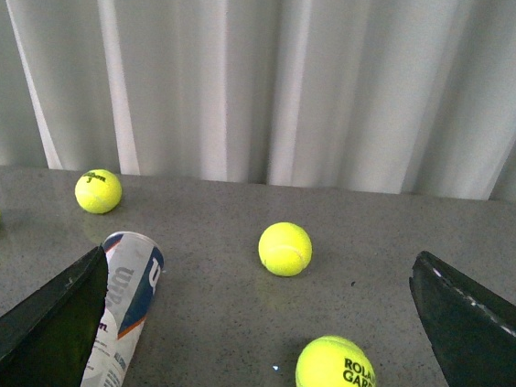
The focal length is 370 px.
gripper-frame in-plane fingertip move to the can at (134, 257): Left 10.3 centimeters, then down 19.9 centimeters.
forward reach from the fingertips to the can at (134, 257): 21.8 centimeters.
